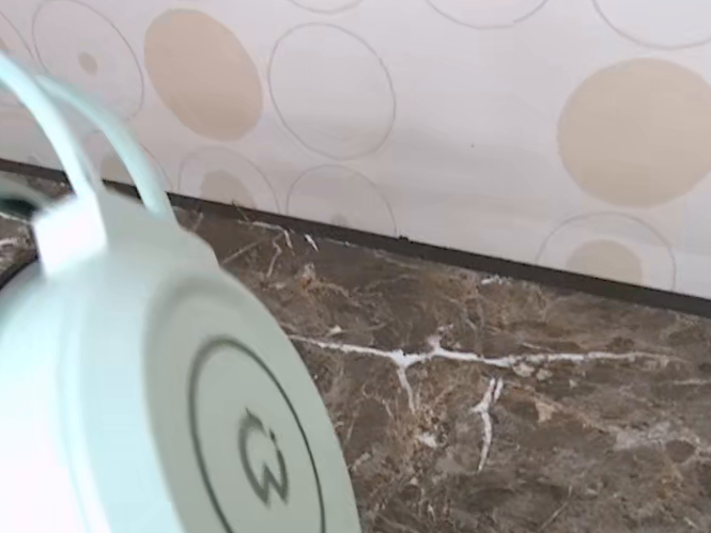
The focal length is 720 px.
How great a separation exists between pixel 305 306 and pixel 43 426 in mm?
453

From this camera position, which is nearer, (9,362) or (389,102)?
(9,362)

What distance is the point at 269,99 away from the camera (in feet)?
1.958

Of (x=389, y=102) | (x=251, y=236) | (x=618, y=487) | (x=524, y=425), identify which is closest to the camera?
(x=618, y=487)

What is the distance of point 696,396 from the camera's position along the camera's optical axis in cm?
47.2

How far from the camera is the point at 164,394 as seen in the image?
0.374 ft

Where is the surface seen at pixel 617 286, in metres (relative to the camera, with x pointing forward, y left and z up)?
(0.555, -0.198, -0.018)

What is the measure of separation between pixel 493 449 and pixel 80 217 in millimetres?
373

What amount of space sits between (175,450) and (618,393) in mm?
425

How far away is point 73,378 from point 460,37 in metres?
0.441

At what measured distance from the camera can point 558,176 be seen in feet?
1.783

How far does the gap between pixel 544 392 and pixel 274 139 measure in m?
0.297

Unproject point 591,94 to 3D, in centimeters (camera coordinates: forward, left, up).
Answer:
(49.7, -15.4, 10.1)

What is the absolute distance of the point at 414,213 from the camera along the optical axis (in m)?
0.613

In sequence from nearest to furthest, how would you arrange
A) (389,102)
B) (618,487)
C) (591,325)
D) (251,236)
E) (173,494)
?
(173,494) < (618,487) < (591,325) < (389,102) < (251,236)

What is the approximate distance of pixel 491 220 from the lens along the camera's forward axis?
0.591 m

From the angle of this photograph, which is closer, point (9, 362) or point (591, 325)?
point (9, 362)

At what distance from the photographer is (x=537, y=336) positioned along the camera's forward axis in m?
0.517

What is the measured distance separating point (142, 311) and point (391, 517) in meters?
0.348

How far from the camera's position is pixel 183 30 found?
58.4cm

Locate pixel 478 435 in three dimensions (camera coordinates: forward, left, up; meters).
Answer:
(0.466, -0.081, -0.106)

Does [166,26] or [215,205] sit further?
[215,205]

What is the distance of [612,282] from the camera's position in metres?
0.560
